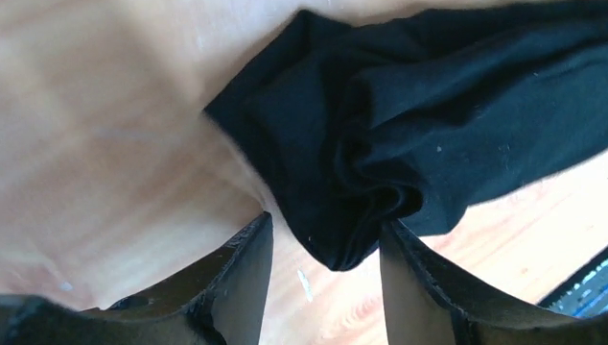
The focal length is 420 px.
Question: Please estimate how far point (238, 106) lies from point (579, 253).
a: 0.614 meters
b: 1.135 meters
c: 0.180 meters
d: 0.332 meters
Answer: d

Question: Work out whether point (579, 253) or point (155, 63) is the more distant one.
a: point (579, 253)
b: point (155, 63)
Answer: a

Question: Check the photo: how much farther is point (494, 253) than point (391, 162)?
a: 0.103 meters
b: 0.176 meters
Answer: a

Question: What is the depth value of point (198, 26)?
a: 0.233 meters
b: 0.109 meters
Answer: b

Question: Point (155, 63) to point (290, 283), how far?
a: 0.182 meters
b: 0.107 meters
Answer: b

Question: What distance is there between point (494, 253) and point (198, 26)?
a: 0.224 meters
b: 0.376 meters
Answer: a

